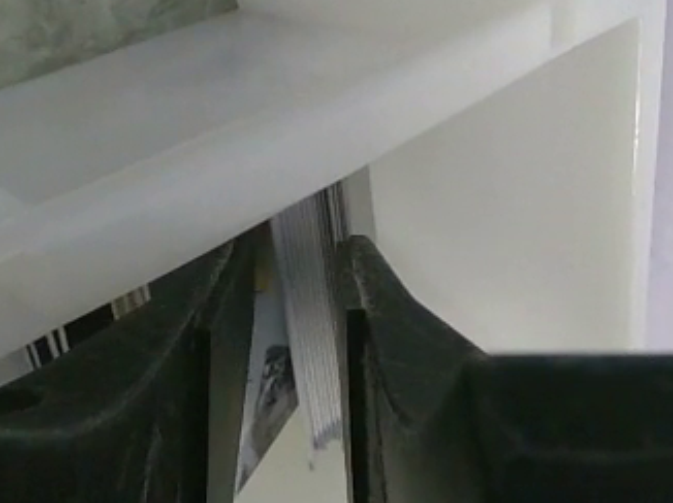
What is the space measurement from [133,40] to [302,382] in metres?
0.089

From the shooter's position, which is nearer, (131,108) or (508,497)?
(508,497)

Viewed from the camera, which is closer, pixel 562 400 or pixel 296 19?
pixel 562 400

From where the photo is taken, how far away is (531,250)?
18.9cm

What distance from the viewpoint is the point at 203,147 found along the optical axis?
101mm

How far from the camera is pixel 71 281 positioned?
0.091m

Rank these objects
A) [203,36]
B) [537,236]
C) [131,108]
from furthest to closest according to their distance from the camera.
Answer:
[537,236]
[203,36]
[131,108]

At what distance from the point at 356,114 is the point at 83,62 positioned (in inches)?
2.61

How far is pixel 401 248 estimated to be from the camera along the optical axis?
21.0 cm

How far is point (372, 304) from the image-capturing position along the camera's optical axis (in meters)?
0.107

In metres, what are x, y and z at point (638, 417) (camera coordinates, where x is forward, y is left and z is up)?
(0.034, -0.012, -0.007)

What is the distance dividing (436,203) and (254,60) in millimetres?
70

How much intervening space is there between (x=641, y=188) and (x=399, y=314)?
9.2cm

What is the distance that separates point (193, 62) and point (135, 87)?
0.54 inches

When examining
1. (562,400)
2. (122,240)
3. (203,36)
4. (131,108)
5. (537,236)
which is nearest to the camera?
(562,400)

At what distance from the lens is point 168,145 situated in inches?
4.69

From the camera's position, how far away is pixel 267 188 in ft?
0.347

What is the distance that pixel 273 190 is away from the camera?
0.350 ft

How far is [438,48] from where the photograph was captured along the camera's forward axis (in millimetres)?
121

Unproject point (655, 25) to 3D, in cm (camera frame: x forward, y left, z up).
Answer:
(15.5, -6.2, 4.4)

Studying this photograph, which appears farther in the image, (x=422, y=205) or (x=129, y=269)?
(x=422, y=205)

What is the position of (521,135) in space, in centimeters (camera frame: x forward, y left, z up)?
(17.5, -4.0, 2.5)
